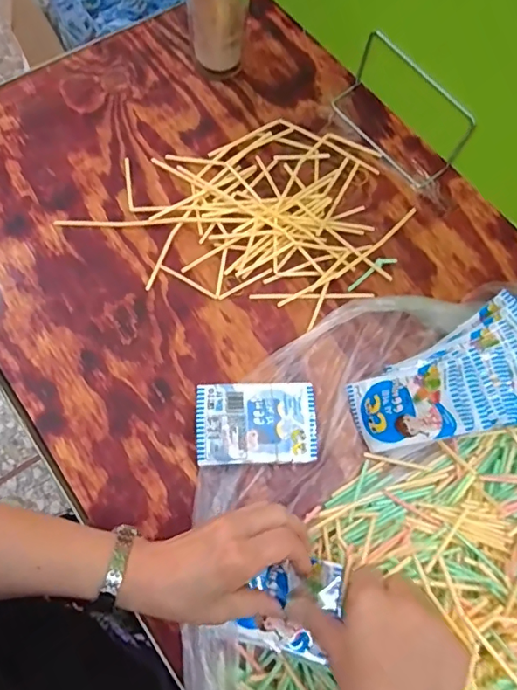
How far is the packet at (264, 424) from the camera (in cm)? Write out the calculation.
Edge pixels: (195, 424), (316, 424)
Physical span ≈ 10.8 cm
Span in the image = 316 − 195 = 121 px
Focal length ≈ 500 px
Distance from the camera = focal length × physical span ÷ span in the image = 500 × 10.8 ÷ 121 = 44.6 cm
